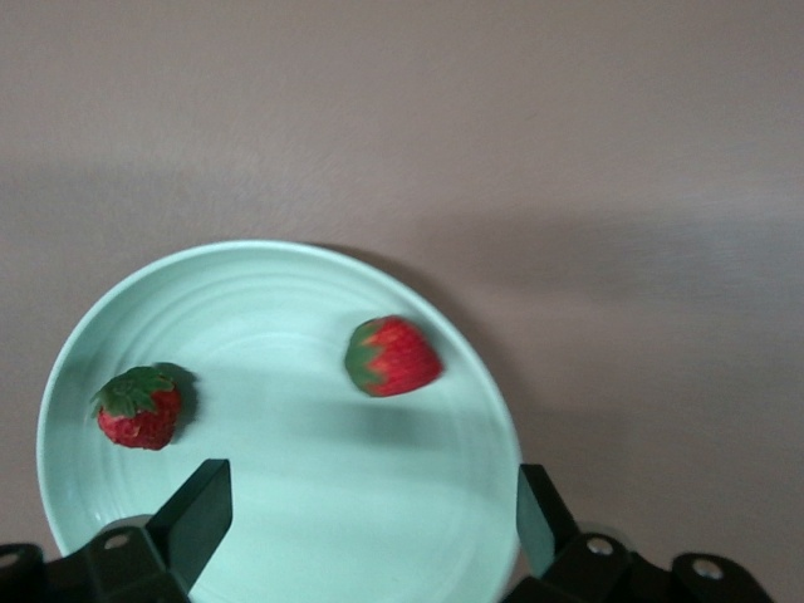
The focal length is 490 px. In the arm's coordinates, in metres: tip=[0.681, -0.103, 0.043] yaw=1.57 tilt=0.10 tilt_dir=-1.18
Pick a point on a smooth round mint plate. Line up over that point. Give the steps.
Smooth round mint plate: pixel (372, 499)
Going straight down, the gripper lands at: (390, 441)
Offset right in the picture ≈ -0.008 m
Offset up in the picture ≈ -0.026 m
Picture right, in the arm's axes = (cos(yaw), sin(yaw)) = (cos(1.57), sin(1.57)) = (0.001, 1.000)
Picture up, in the arm's axes = (-sin(yaw), cos(yaw)) = (-1.000, 0.001)
Move = offset right * picture right + offset up * picture up = -0.008 * (0.001, 1.000) + (-0.026) * (-1.000, 0.001) = (0.026, -0.008) m
New position = tip + move = (0.681, -0.103) + (0.026, -0.008) = (0.707, -0.111) m
Length of the move = sqrt(0.026^2 + (-0.008)^2) = 0.027 m
Lined up before moving (within 0.02 m)? 0.027 >= 0.02, so no
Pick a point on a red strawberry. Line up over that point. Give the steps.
Red strawberry: pixel (392, 361)
Going straight down, the gripper lands at: (390, 441)
Offset right in the picture ≈ 0.005 m
Offset up in the picture ≈ 0.041 m
Picture right, in the arm's axes = (cos(yaw), sin(yaw)) = (cos(1.57), sin(1.57)) = (0.001, 1.000)
Picture up, in the arm's axes = (-sin(yaw), cos(yaw)) = (-1.000, 0.001)
Move = offset right * picture right + offset up * picture up = 0.005 * (0.001, 1.000) + 0.041 * (-1.000, 0.001) = (-0.041, 0.005) m
New position = tip + move = (0.681, -0.103) + (-0.041, 0.005) = (0.640, -0.098) m
Length of the move = sqrt((-0.041)^2 + 0.005^2) = 0.041 m
Lined up before moving (within 0.02 m)? 0.041 >= 0.02, so no
